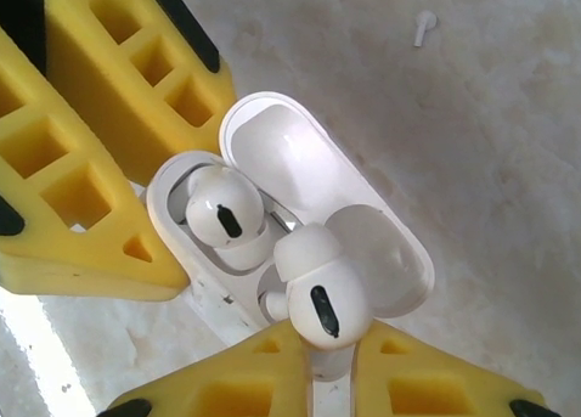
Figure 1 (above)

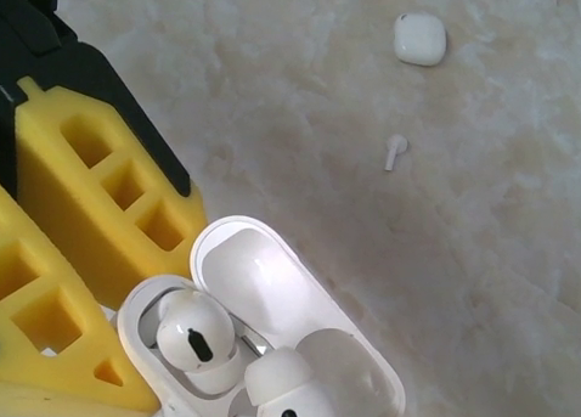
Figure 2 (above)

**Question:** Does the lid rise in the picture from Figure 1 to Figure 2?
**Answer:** no

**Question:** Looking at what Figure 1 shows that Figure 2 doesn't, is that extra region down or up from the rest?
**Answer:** down

